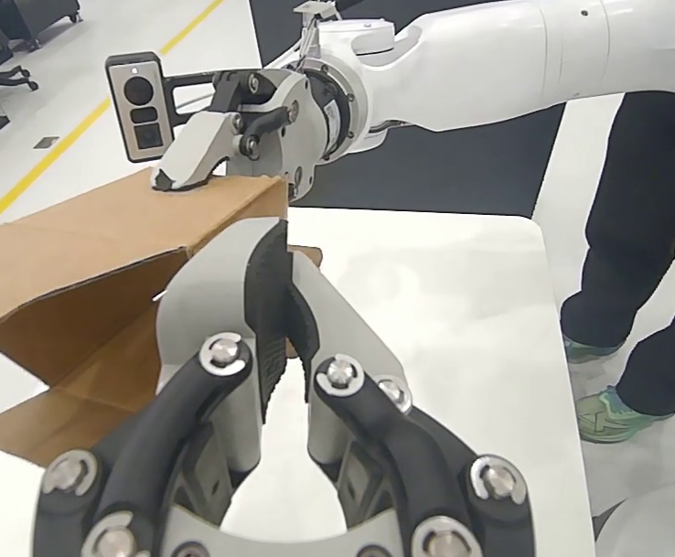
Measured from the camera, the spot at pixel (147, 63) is 25 cm away.
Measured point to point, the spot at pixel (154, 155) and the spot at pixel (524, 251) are 47 cm apart.
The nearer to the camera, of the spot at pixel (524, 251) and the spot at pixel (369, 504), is the spot at pixel (369, 504).
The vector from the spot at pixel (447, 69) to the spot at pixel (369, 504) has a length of 30 cm.
